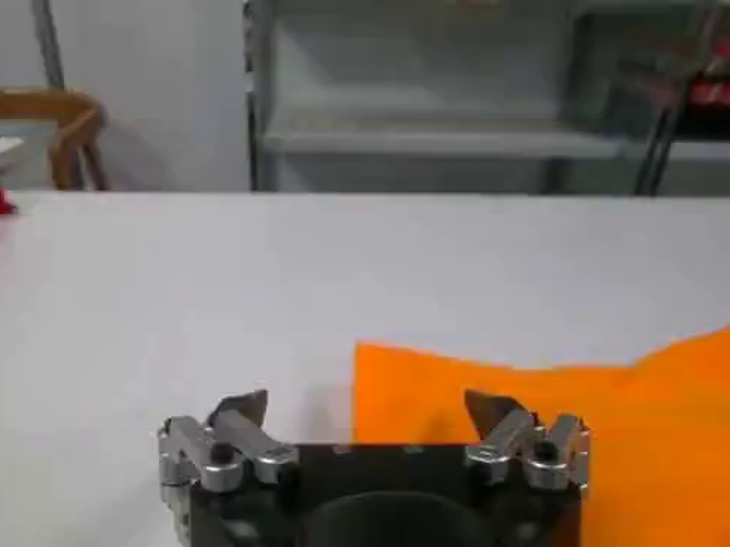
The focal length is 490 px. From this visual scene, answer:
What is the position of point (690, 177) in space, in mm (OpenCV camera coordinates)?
(1119, -330, 1745)

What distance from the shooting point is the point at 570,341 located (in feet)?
1.154

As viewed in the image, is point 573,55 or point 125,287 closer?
point 125,287

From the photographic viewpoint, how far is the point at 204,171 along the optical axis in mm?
1726

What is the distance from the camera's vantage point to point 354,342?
0.335 m

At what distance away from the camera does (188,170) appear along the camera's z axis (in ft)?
5.644

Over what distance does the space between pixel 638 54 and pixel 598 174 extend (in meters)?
0.313

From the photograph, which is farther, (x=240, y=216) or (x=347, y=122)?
(x=347, y=122)

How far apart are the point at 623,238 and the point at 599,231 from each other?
0.025 meters

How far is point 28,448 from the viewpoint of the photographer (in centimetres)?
23.5

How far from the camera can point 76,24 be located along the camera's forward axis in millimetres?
1492

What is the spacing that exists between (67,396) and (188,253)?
193 millimetres

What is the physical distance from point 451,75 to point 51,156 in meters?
1.122

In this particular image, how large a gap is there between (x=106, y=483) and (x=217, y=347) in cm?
11.3

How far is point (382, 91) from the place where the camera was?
1.507m

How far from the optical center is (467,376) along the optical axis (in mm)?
305

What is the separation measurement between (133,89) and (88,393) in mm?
1604

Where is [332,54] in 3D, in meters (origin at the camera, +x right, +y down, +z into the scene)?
(-0.098, -0.644, 1.441)

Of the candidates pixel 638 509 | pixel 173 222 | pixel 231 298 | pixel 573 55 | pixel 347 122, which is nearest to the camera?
pixel 638 509

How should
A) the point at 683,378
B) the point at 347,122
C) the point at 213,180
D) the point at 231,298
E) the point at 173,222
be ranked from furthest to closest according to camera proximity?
1. the point at 213,180
2. the point at 347,122
3. the point at 173,222
4. the point at 231,298
5. the point at 683,378

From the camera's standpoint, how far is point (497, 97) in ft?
5.099

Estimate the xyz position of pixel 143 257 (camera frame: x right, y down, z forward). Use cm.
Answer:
(-19.7, -1.4, 42.6)

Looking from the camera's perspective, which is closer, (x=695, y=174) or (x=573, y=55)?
(x=573, y=55)
